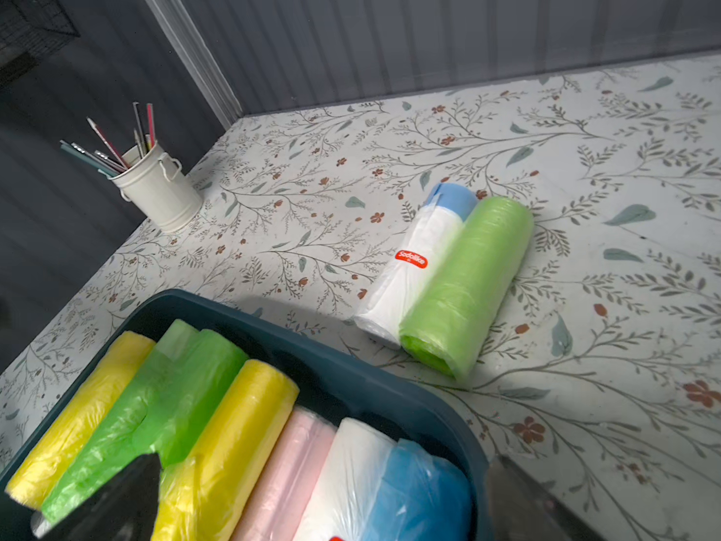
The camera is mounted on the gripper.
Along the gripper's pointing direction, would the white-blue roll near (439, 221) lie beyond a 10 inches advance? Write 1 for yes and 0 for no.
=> 0
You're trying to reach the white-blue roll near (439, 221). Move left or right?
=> right
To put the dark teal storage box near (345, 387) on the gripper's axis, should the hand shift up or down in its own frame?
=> down
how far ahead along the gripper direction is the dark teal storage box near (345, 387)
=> 114 millimetres
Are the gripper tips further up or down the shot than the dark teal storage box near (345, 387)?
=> down
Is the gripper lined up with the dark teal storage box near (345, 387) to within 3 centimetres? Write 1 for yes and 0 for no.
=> 0
